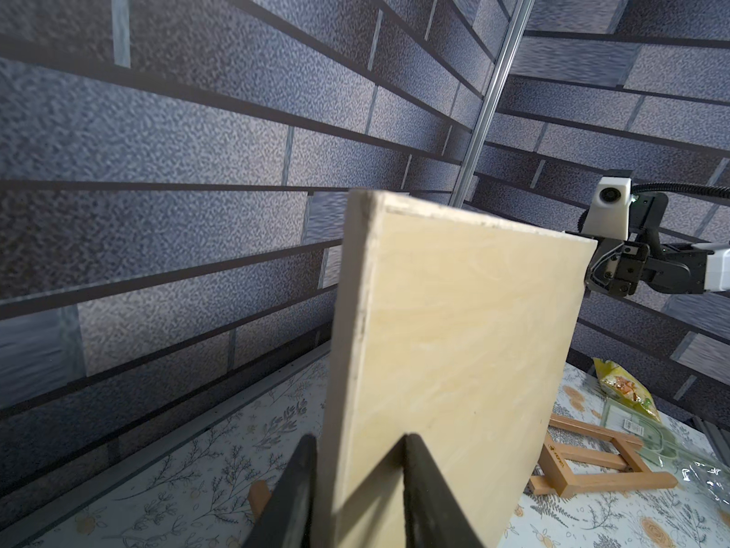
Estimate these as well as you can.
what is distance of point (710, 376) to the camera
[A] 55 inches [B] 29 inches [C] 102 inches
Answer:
[B] 29 inches
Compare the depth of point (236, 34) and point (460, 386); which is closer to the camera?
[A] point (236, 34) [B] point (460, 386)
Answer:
[B] point (460, 386)
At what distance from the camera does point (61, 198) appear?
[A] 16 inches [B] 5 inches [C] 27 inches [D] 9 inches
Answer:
[D] 9 inches
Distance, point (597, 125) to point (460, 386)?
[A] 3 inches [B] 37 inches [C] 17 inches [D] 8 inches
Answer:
[B] 37 inches
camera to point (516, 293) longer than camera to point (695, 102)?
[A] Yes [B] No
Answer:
[B] No
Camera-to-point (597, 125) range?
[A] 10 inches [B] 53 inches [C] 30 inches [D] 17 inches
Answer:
[C] 30 inches
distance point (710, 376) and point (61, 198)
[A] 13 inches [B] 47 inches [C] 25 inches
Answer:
[B] 47 inches
